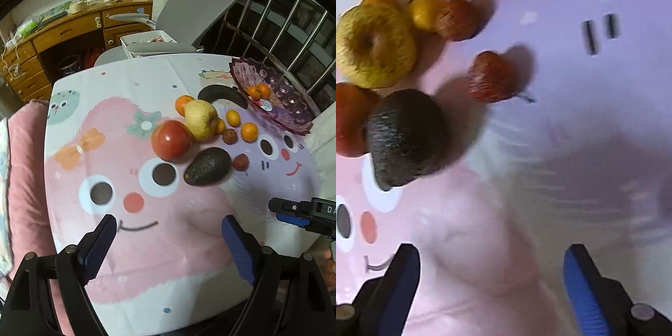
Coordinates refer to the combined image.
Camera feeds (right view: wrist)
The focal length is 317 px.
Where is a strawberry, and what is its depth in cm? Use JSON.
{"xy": [491, 76], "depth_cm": 18.1}
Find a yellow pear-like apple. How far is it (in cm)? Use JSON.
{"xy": [375, 48], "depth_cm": 21.0}
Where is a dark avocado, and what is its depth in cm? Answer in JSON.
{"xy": [407, 137], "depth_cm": 19.9}
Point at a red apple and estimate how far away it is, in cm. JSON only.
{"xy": [343, 119], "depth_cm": 23.2}
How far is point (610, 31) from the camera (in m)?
0.160
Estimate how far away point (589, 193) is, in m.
0.174
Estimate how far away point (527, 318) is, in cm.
20.1
